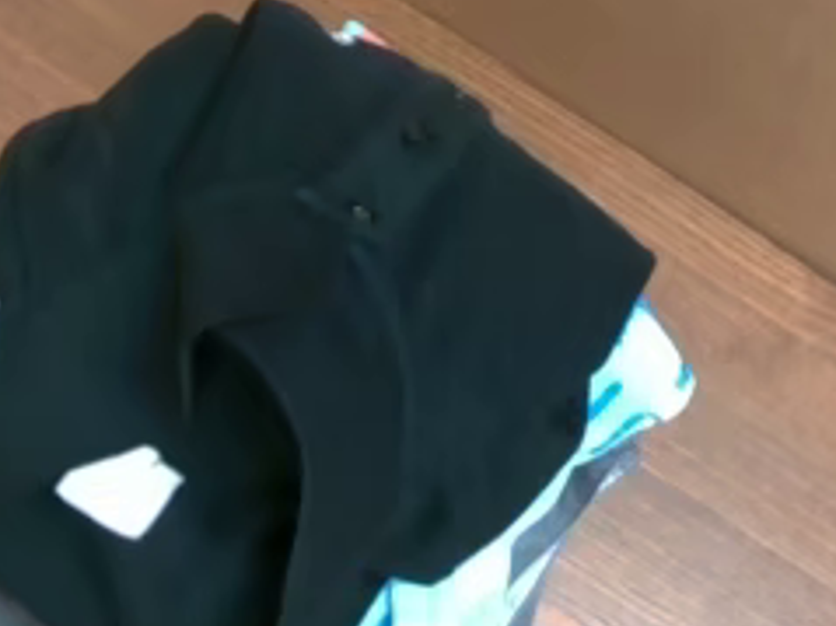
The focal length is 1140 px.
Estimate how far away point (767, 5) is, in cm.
52.8
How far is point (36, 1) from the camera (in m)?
0.59
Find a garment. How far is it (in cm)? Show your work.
Position in the image: (313, 292)
Endpoints: (24, 605), (466, 99)
Apparent span = √((466 - 24)² + (605 - 99)²) = 672 px
Actual span ≈ 22.1 cm
Depth = focal length × actual span / apparent span = 1140 × 22.1 / 672 = 37.5 cm
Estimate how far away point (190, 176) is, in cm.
36.6
